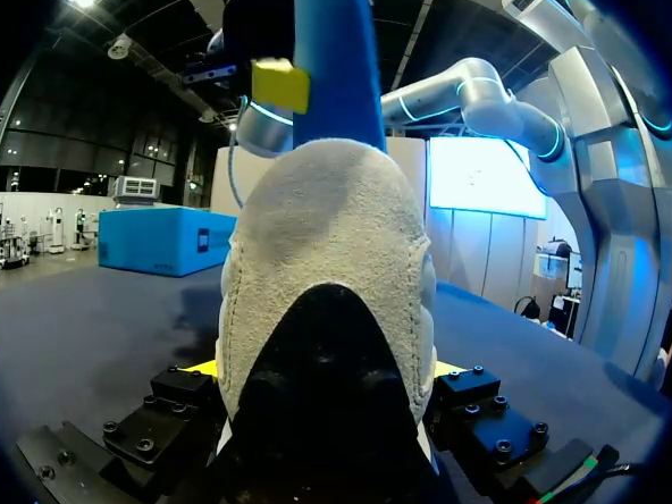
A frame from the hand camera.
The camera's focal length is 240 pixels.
Q1. How far off is the surface at (301, 184) from the surface at (464, 335)? Give it in feet. A rough figure will do.
A1. 1 ft.

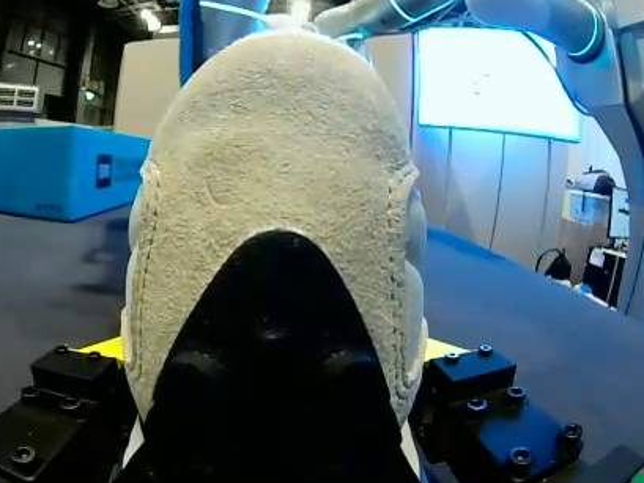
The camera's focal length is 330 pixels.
Q2. How far off is the surface at (458, 243) from the surface at (63, 68)? Give it in feet. A rough figure will do.
A2. 23 ft.

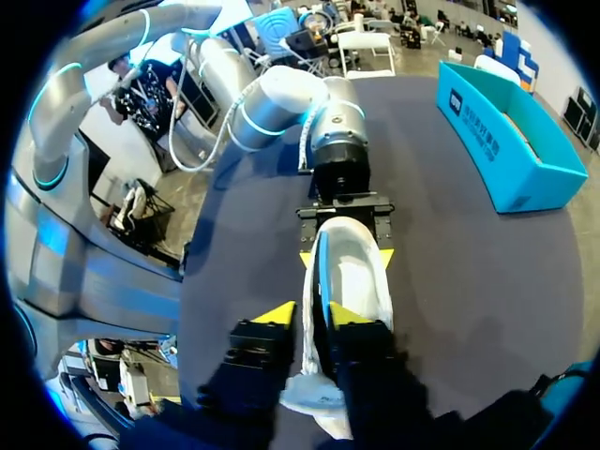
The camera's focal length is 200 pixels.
Q3. How far off is the surface at (449, 243) from the surface at (244, 262)? Give it in feet. A rough figure will do.
A3. 1 ft.

